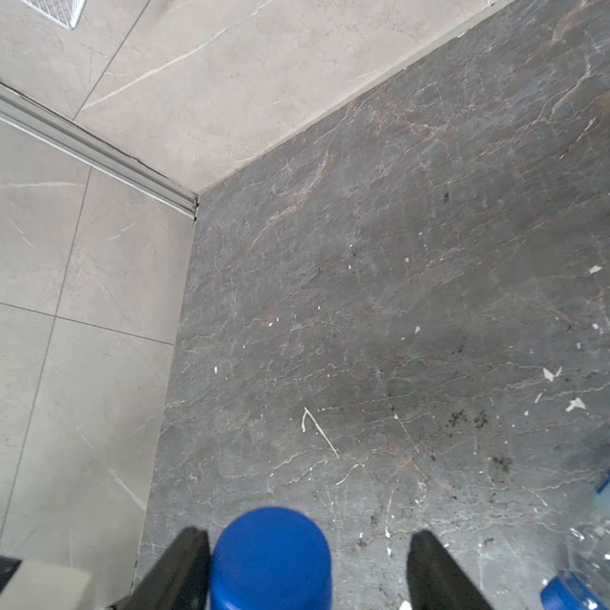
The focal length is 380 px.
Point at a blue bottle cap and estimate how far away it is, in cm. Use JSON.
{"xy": [271, 553], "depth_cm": 7.9}
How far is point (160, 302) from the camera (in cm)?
76.2
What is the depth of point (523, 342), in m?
0.290
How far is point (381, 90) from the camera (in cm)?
45.6
